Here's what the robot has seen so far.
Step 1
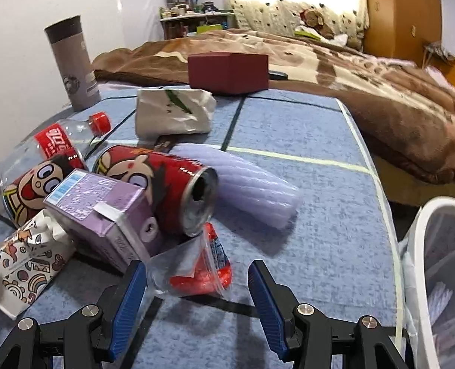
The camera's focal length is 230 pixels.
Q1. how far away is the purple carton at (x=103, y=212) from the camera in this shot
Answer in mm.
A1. 106mm.

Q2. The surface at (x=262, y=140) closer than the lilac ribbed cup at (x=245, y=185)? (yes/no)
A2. No.

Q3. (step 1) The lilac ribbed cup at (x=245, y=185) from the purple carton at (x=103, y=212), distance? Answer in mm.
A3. 91mm.

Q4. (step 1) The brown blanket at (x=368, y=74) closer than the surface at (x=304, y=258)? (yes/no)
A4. No.

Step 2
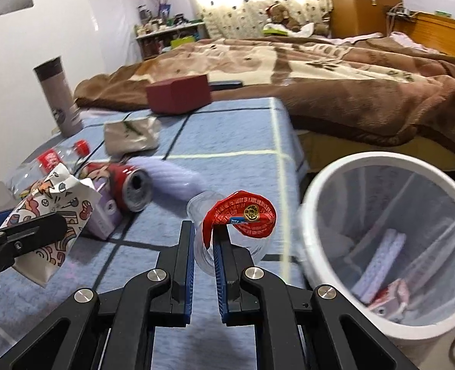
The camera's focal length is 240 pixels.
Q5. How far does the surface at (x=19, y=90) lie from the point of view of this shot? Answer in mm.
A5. 864mm.

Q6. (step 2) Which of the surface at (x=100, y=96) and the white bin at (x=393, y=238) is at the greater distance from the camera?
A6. The surface at (x=100, y=96).

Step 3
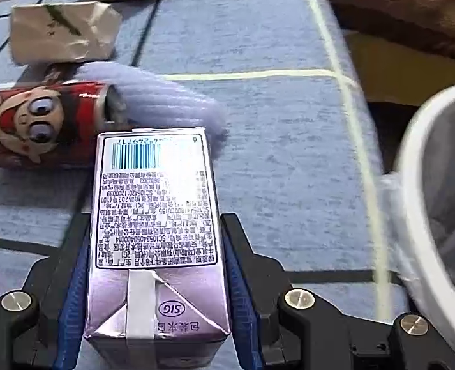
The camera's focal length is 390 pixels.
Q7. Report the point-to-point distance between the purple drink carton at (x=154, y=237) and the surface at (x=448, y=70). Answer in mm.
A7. 663mm.

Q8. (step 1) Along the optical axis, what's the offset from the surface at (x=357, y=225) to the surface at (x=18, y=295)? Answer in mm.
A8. -63mm.

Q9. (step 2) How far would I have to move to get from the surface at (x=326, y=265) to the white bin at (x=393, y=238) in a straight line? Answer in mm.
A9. 186mm.

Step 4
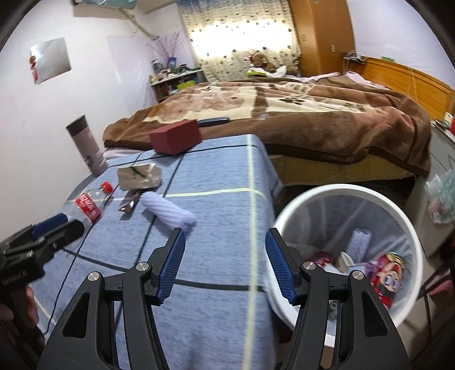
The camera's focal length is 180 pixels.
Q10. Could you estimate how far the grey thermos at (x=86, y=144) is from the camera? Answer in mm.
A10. 395mm.

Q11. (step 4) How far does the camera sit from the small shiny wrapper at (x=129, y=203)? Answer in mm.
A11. 299mm.

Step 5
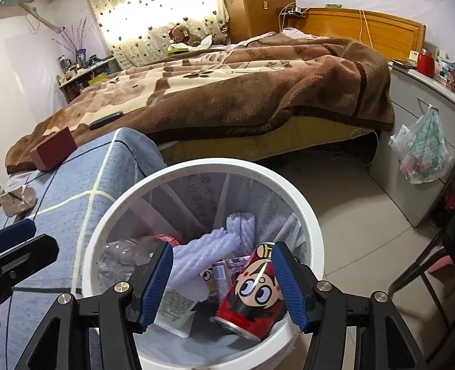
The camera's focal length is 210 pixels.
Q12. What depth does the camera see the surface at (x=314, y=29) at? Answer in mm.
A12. 1203mm.

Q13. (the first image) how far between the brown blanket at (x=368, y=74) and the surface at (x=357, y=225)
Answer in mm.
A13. 957mm.

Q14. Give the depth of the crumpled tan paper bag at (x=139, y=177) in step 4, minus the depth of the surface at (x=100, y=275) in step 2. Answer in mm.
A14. 134mm.

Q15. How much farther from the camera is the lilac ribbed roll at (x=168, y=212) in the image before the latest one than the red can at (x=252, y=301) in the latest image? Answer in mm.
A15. 92mm.

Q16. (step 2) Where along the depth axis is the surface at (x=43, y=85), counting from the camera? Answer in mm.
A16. 381mm.

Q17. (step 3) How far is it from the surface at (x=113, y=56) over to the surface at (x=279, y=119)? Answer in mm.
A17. 160mm.

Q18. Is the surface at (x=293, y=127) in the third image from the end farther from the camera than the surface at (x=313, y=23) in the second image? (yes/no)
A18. No.

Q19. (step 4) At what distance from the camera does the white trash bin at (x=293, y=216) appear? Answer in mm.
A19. 229mm.

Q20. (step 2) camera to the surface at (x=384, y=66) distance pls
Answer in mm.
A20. 766mm.

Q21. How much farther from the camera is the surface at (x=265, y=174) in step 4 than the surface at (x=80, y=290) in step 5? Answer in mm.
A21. 191mm.

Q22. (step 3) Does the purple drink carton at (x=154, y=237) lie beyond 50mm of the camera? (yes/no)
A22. Yes.

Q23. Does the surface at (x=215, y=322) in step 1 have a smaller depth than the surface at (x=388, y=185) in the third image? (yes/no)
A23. Yes.

